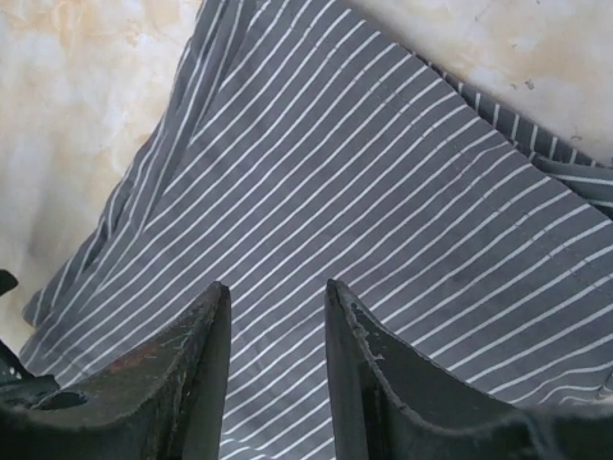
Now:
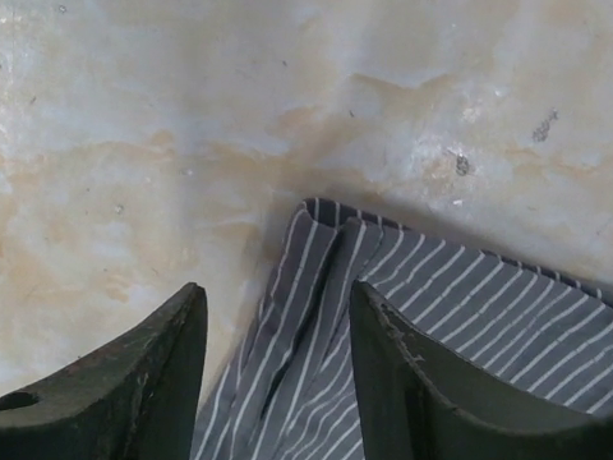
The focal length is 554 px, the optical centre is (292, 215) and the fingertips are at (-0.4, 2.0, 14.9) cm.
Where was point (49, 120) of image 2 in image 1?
out of view
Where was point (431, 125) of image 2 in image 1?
out of view
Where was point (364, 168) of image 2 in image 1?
out of view
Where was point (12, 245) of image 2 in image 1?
out of view
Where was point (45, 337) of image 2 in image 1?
[90, 70]
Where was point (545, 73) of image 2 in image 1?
out of view
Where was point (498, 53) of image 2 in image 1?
out of view
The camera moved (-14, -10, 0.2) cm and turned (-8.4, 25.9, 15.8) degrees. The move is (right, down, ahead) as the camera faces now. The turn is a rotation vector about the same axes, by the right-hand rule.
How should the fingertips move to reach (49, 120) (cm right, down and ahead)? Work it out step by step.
In image 1: out of view, so can't triangulate
Estimated depth: about 15.4 cm
Right of the camera = (x - centre x) * depth / focal length = (49 - 292) * 15.4 / 554 = -6.8 cm
Down from the camera = (y - centre y) * depth / focal length = (120 - 215) * 15.4 / 554 = -2.6 cm
Offset = (right, down, depth) - fingertips = (-6.8, -2.6, 15.4) - (-0.4, 2.0, 14.9) = (-6.4, -4.6, 0.5) cm
Between the fingers? no
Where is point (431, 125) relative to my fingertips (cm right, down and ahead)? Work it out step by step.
In image 1: out of view, so can't triangulate
Estimated depth: about 15.7 cm
Right of the camera = (x - centre x) * depth / focal length = (431 - 292) * 15.7 / 554 = 3.9 cm
Down from the camera = (y - centre y) * depth / focal length = (125 - 215) * 15.7 / 554 = -2.6 cm
Offset = (right, down, depth) - fingertips = (3.9, -2.6, 15.7) - (-0.4, 2.0, 14.9) = (4.3, -4.6, 0.8) cm
Between the fingers? no
